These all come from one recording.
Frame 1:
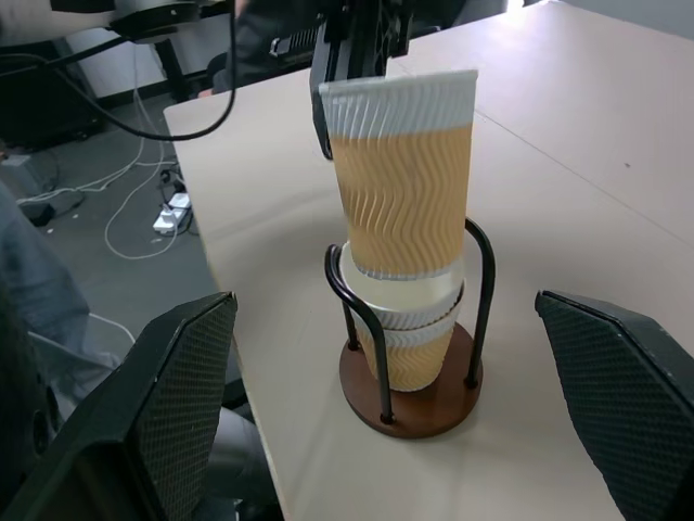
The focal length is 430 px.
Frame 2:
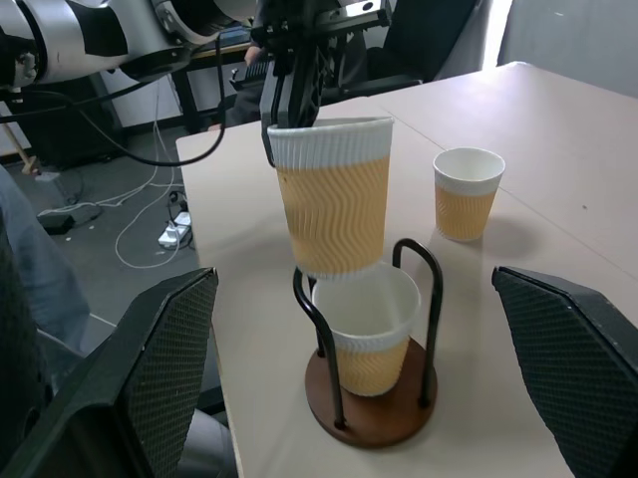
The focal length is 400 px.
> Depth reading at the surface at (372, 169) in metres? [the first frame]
0.173
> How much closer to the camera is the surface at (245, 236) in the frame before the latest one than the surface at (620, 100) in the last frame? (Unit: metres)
0.269
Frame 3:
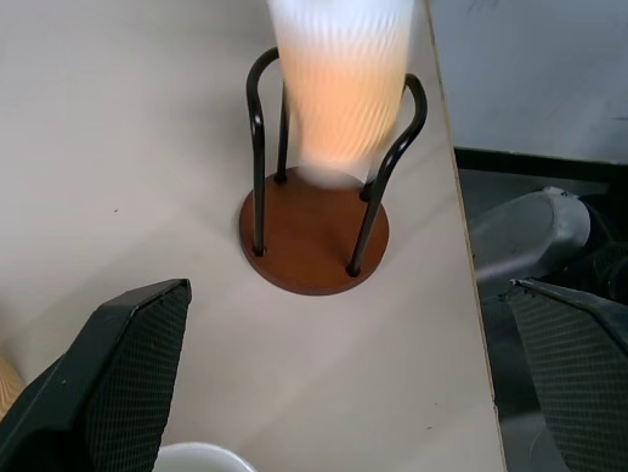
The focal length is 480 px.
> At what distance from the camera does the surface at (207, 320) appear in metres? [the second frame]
0.094
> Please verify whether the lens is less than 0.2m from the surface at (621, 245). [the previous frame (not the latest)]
No.
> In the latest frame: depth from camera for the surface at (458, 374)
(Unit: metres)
0.298
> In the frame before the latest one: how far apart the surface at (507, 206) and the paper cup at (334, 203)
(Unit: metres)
0.357
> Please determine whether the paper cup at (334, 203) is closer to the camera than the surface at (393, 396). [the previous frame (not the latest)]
Yes.
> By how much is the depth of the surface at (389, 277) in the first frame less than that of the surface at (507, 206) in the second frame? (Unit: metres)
0.271
